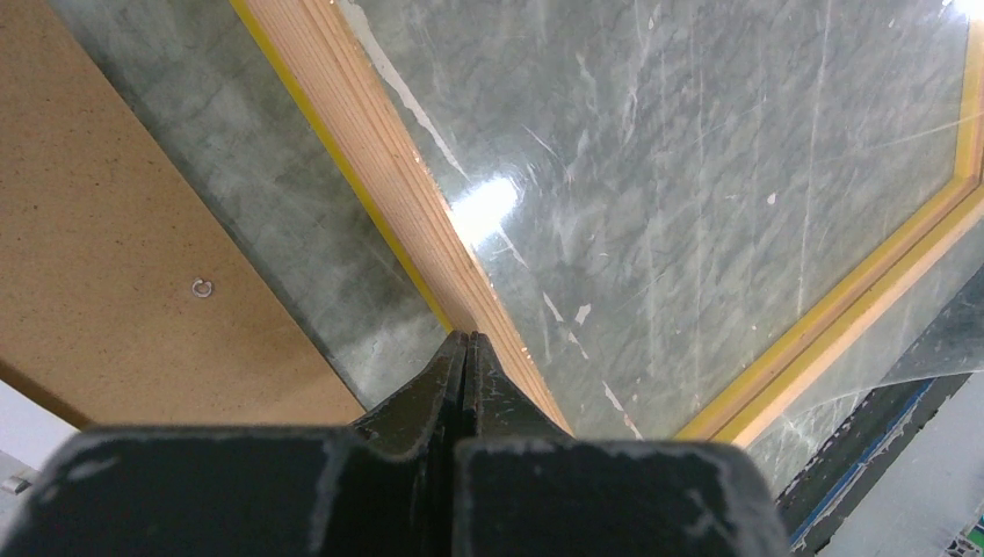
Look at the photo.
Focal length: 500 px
fingertips → the brown backing board at x=124, y=351 (centimetres)	8.8
